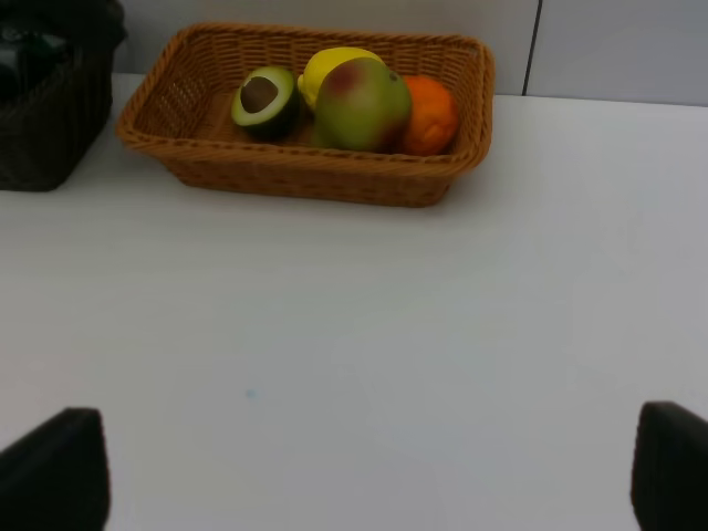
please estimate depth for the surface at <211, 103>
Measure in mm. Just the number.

673

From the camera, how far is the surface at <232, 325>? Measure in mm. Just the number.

489

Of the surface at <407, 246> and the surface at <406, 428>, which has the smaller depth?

surface at <406, 428>

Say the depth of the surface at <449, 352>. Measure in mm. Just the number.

471

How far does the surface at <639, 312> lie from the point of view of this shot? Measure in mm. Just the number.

493

